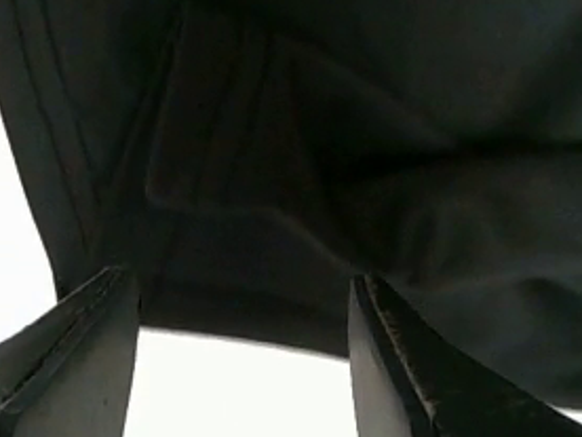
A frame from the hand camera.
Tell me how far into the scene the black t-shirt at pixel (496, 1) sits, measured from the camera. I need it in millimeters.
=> Roughly 160 millimeters
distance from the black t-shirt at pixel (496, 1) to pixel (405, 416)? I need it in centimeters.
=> Roughly 10.0 centimeters
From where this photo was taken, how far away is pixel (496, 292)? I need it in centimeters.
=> Roughly 20.5 centimeters
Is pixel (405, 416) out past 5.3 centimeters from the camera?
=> Yes
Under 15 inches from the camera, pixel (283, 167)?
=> Yes
